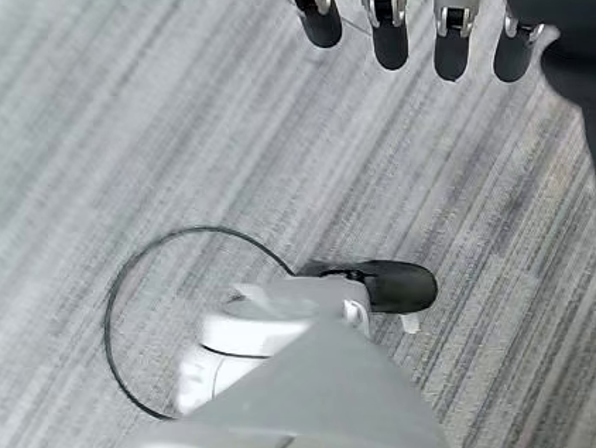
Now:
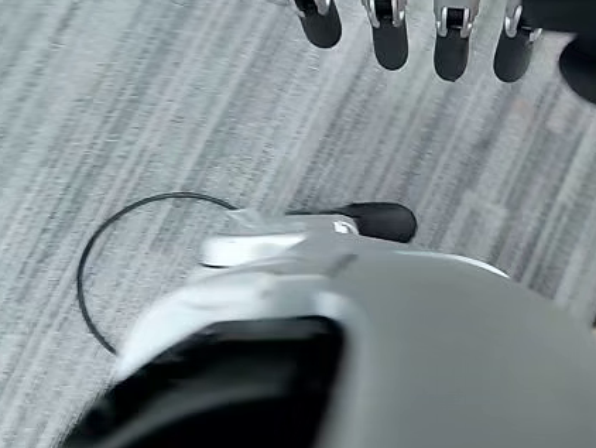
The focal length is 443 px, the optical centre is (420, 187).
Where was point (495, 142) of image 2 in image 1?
[526, 203]
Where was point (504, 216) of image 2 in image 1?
[536, 286]
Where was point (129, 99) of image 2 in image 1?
[172, 149]
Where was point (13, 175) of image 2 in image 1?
[65, 216]
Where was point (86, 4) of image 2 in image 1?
[145, 62]
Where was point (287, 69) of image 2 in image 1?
[318, 124]
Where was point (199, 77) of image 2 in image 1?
[237, 130]
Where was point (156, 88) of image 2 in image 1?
[197, 139]
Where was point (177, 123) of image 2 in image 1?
[212, 173]
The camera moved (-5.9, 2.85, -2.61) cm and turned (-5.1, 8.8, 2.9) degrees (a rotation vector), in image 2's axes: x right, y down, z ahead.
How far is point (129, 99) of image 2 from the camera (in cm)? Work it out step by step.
Same point in image 1: (172, 149)
Lens distortion: small
With the camera's turn undone = (172, 149) rotated by (5.1, -8.8, -2.9) degrees = (67, 118)
Parallax in x = 67 - 129 = -62 px
Pixels from centre = 67 - 420 = -353 px
Depth = (focal length * move right - pixels from centre * move ahead) / parallax = (443 * (-5.9) - (-353) * (-2.61)) / (-62) = (-2613.7 - 921.33) / (-62) = -3535.03 / (-62) = 57.0 cm
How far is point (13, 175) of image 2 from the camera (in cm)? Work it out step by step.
Same point in image 1: (65, 216)
Lens distortion: small
With the camera's turn undone = (65, 216) rotated by (5.1, -8.8, -2.9) degrees = (-60, 200)
Parallax in x = -60 - 13 = -73 px
Pixels from centre = -60 - 420 = -480 px
Depth = (focal length * move right - pixels from centre * move ahead) / parallax = (443 * (-5.9) - (-480) * (-2.61)) / (-73) = (-2613.7 - 1252.8) / (-73) = -3866.5 / (-73) = 53.0 cm
